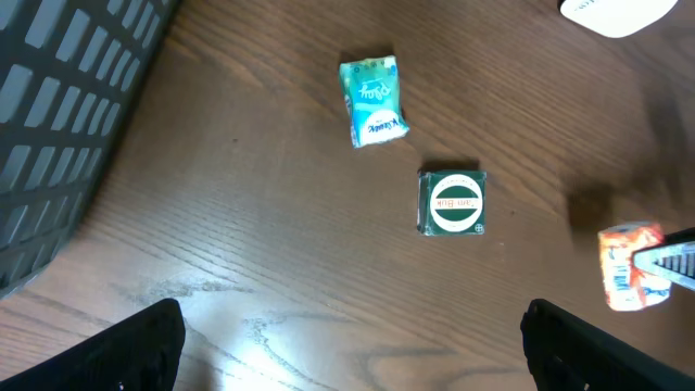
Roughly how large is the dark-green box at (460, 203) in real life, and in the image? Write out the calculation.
Real size ≈ 6.6 cm
Edge pixels: (418, 203), (484, 203)
Size in pixels = 484 − 418 = 66 px
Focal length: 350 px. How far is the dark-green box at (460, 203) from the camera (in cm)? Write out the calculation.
Distance from the camera = focal length × real size / size in pixels = 350 × 6.6 / 66 = 35.0 cm
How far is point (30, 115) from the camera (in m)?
0.169
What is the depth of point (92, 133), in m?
0.238
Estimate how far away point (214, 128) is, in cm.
32.2
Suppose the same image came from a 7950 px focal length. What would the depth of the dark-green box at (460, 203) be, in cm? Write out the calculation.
Distance from the camera = focal length × real size / size in pixels = 7950 × 6.6 / 66 = 795.0 cm
